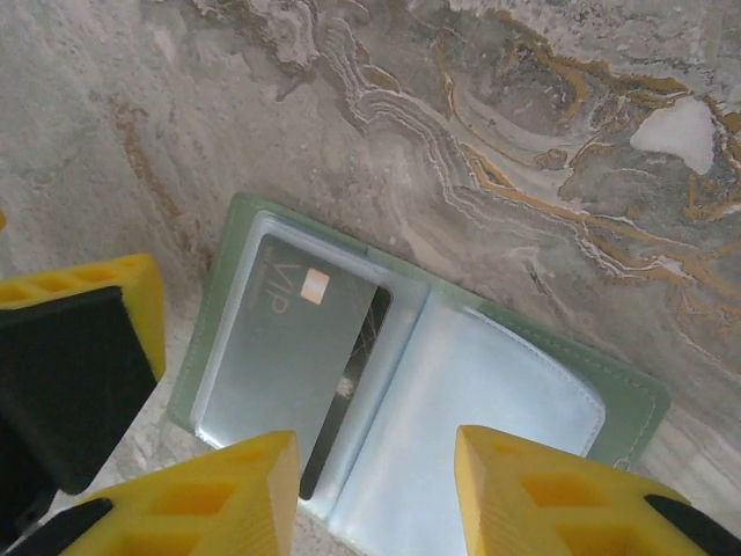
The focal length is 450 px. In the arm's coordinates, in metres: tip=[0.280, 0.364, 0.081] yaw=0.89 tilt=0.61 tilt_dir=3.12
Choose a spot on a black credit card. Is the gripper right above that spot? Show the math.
Black credit card: pixel (303, 353)
Going straight down, the gripper lands at: (446, 392)
Offset right in the picture ≈ -0.051 m
Offset up in the picture ≈ 0.012 m
Picture right, in the arm's axes = (cos(yaw), sin(yaw)) = (cos(0.89), sin(0.89)) = (0.629, 0.777)
Picture up, in the arm's axes = (-sin(yaw), cos(yaw)) = (-0.777, 0.629)
Move = offset right × picture right + offset up × picture up = -0.051 × (0.629, 0.777) + 0.012 × (-0.777, 0.629) = (-0.041, -0.032) m
Target = tip + move = (0.280, 0.364) + (-0.041, -0.032) = (0.239, 0.332) m
Distance to move = √((-0.041)² + (-0.032)²) = 0.052 m
Lined up (within 0.02 m)? 0.052 ≥ 0.02, so no
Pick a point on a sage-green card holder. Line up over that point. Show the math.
Sage-green card holder: pixel (625, 400)
Going straight down, the gripper lands at: (446, 392)
Offset right in the picture ≈ 0.052 m
Offset up in the picture ≈ 0.000 m
Picture right, in the arm's axes = (cos(yaw), sin(yaw)) = (cos(0.89), sin(0.89)) = (0.629, 0.777)
Picture up, in the arm's axes = (-sin(yaw), cos(yaw)) = (-0.777, 0.629)
Move = offset right × picture right + offset up × picture up = 0.052 × (0.629, 0.777) + 0.000 × (-0.777, 0.629) = (0.033, 0.040) m
Target = tip + move = (0.280, 0.364) + (0.033, 0.040) = (0.313, 0.404) m
Distance to move = √(0.033² + 0.040²) = 0.052 m
Lined up already (within 0.02 m)? 0.052 ≥ 0.02, so no
